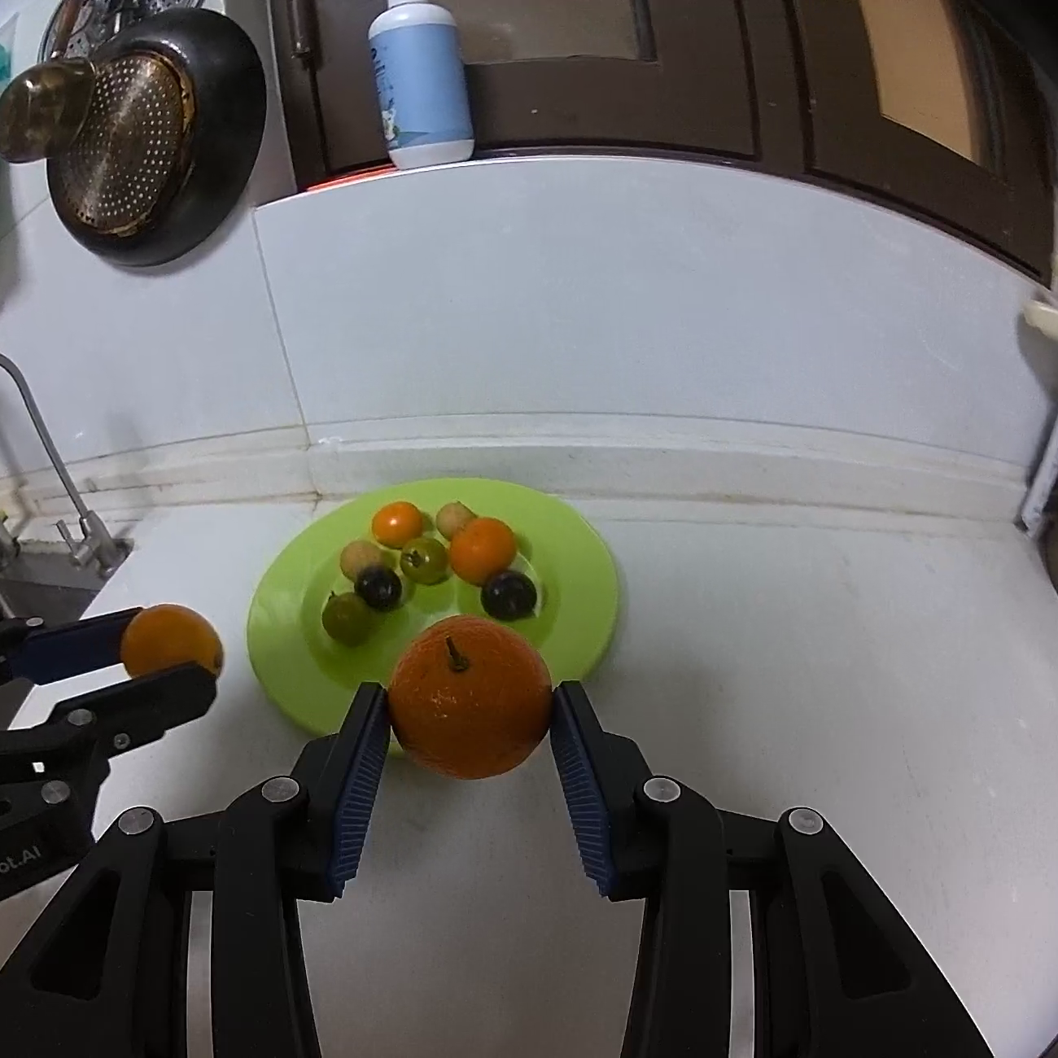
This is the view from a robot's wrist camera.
Based on this photo, what's the distance between the green plate at pixel (306, 670) and the faucet at pixel (98, 545)?
(A) 304 mm (B) 580 mm
(A)

Depth reading at the faucet at pixel (98, 545)?
(A) 84 mm (B) 179 mm (C) 384 mm
(C)

Estimate the orange at pixel (469, 684)'s real width, not how big it looks in the image.
(A) 21 mm (B) 37 mm
(B)

